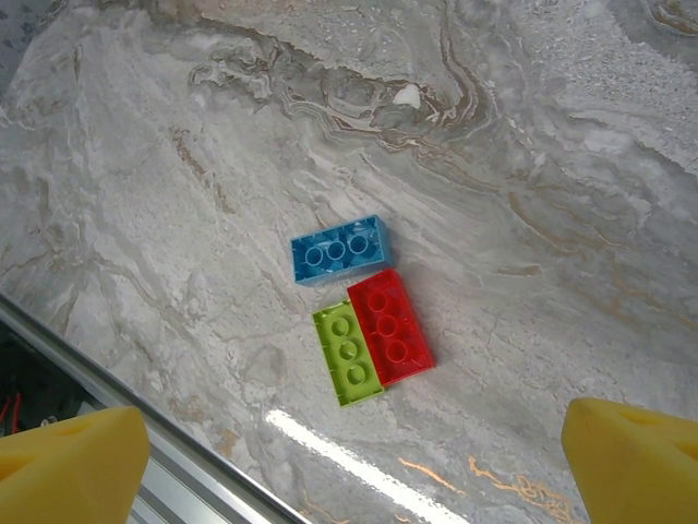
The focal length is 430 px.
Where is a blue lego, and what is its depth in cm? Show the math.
Location: (352, 248)
Endpoints: (294, 260), (388, 240)
Size in pixels = √((388 - 294)² + (260 - 240)²) = 96 px
Actual size ≈ 6.6 cm
Depth = focal length · actual size / size in pixels = 430 · 6.6 / 96 = 29.6 cm
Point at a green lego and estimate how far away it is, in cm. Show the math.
Location: (350, 365)
Endpoints: (328, 307), (362, 398)
Size in pixels = √((362 - 328)² + (398 - 307)²) = 97 px
Actual size ≈ 6.2 cm
Depth = focal length · actual size / size in pixels = 430 · 6.2 / 97 = 27.5 cm
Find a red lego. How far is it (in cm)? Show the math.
Location: (398, 349)
Endpoints: (369, 278), (408, 375)
Size in pixels = √((408 - 369)² + (375 - 278)²) = 105 px
Actual size ≈ 6.3 cm
Depth = focal length · actual size / size in pixels = 430 · 6.3 / 105 = 25.8 cm
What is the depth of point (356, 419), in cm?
27.2
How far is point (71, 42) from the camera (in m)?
0.50
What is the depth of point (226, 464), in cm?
30.2
